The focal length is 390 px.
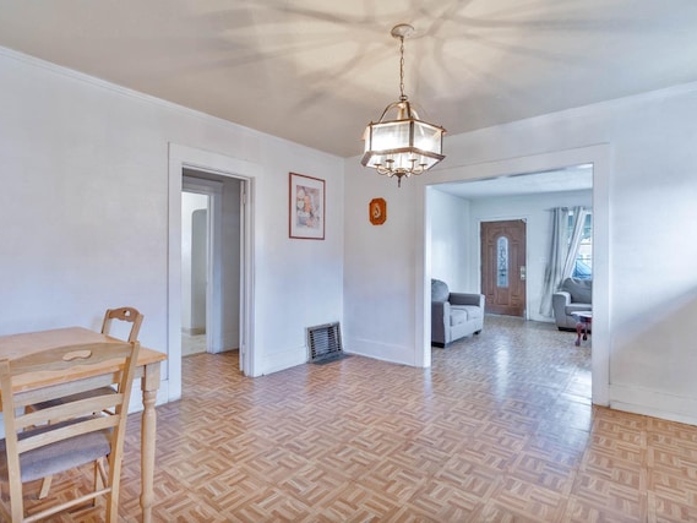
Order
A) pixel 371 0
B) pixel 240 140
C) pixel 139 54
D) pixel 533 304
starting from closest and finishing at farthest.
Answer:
1. pixel 371 0
2. pixel 139 54
3. pixel 240 140
4. pixel 533 304

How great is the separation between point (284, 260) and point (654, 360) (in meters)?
3.52

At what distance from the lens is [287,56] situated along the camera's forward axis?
8.32 ft

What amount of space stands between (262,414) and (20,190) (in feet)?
7.73

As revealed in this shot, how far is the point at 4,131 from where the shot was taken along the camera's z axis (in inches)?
96.9

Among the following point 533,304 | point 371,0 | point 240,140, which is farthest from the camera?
point 533,304

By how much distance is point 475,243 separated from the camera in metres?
8.91

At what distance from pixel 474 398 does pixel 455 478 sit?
1380 mm

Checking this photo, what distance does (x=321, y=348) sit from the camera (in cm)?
487

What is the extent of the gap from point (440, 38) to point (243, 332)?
328cm

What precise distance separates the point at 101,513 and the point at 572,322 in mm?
6869

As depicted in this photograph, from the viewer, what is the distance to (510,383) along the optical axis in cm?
397

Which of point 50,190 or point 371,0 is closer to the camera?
point 371,0

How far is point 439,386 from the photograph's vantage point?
3888 mm

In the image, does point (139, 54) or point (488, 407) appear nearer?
point (139, 54)

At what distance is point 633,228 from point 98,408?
3906 mm

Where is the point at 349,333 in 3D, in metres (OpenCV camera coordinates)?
(0.01, 0.96, 5.17)

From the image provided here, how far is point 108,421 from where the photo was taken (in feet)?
5.41

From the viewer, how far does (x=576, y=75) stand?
9.45 ft

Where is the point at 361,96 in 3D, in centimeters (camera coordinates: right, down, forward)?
(11, -135, 319)

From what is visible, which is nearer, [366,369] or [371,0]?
[371,0]

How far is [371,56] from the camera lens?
2557mm

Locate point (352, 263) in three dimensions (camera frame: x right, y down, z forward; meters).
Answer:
(0.04, 0.03, 5.14)
